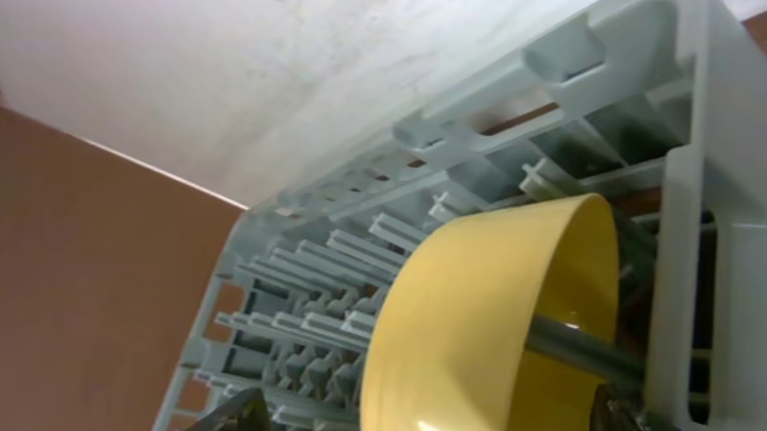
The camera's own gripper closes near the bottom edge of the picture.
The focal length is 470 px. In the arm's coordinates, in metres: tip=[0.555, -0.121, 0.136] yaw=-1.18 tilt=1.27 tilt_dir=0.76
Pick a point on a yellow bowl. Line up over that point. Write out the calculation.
Yellow bowl: at (462, 374)
Spot straight below the gripper: (486, 426)
Error right in the image ≈ -0.005 m
Error up in the image ≈ 0.013 m
Image right, in the arm's axes = (cos(yaw), sin(yaw)) = (cos(-1.18), sin(-1.18)) = (0.381, -0.925)
Image up, in the arm's axes = (-sin(yaw), cos(yaw)) = (0.925, 0.381)
Move = error right · image right + error up · image up = -0.005 · (0.381, -0.925) + 0.013 · (0.925, 0.381) = (0.010, 0.010) m
New position = tip + move = (0.555, -0.121) + (0.010, 0.010) = (0.565, -0.111) m
Distance to move = √(0.010² + 0.010²) = 0.014 m
Lined up before the move (within 0.02 m)? 0.014 < 0.02, so yes
